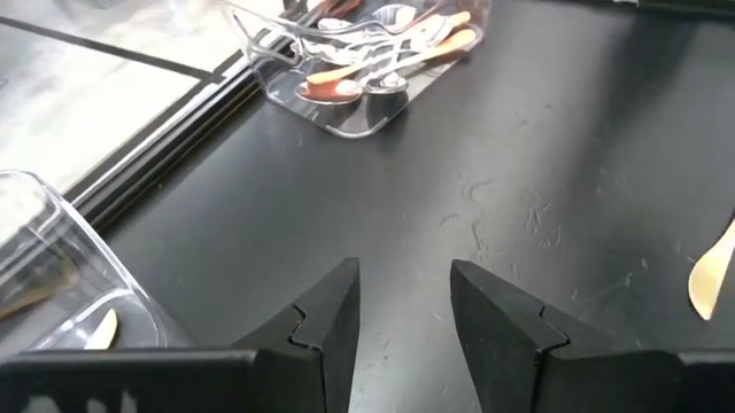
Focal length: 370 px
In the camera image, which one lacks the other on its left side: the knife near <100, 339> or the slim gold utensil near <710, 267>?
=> the knife
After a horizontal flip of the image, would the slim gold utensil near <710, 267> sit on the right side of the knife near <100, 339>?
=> no
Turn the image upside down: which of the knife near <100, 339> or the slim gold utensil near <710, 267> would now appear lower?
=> the slim gold utensil
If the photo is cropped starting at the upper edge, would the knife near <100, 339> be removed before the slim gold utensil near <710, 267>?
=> no
